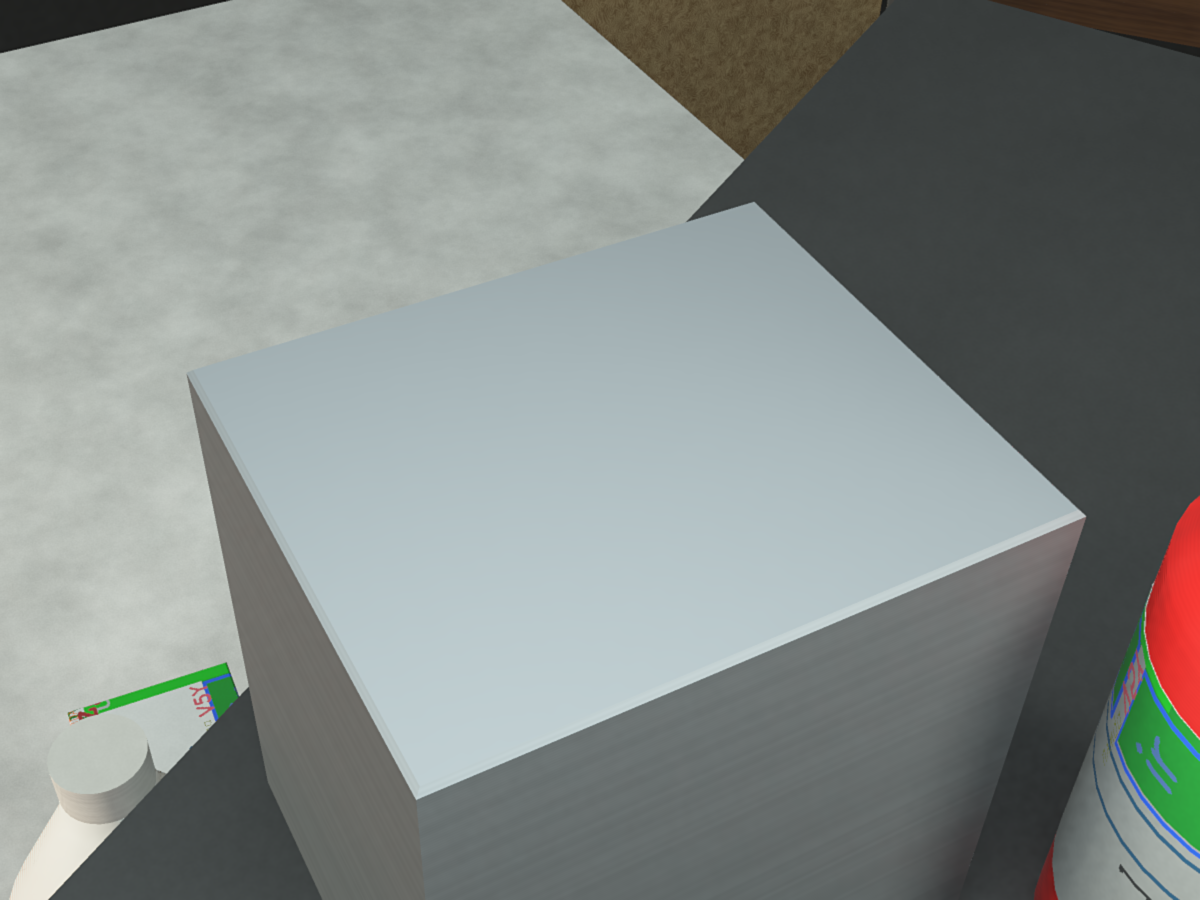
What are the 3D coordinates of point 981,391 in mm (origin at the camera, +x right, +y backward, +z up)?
(84, -350, 13)

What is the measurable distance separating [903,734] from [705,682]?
44 millimetres

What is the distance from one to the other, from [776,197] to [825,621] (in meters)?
0.24

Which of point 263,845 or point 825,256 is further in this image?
point 825,256

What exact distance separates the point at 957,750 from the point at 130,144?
1.21 metres

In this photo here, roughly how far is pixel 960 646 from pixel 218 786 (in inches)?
5.33

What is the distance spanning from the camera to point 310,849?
24.7cm

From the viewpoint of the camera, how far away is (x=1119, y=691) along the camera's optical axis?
217 millimetres

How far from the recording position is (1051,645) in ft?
0.97

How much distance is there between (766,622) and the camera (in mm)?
178

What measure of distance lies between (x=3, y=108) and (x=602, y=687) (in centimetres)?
131.0

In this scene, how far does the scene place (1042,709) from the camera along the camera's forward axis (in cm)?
28.6

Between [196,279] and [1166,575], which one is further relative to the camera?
[196,279]

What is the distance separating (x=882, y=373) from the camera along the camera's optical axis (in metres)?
0.21

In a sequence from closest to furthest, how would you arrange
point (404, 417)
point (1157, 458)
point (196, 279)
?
point (404, 417) → point (1157, 458) → point (196, 279)

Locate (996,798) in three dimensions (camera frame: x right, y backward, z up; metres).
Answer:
(0.068, -0.272, -0.060)

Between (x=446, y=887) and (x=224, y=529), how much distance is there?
0.07 metres

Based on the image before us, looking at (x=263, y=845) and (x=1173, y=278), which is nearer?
(x=263, y=845)

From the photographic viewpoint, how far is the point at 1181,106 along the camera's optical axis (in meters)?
0.44

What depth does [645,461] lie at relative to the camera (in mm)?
196

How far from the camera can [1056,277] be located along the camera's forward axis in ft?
1.25

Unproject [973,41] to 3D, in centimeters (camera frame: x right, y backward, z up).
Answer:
(10.9, -46.5, 12.0)

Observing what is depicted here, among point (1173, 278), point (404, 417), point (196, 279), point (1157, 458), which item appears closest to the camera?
point (404, 417)
